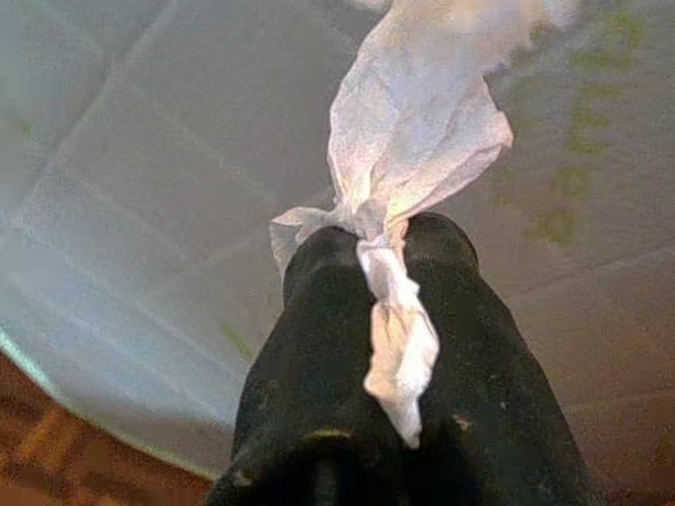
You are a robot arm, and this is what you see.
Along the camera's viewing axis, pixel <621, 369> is 28.3 cm out.
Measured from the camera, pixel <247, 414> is 6.4 cm away.
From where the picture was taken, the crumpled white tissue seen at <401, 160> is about 8.7 cm away.
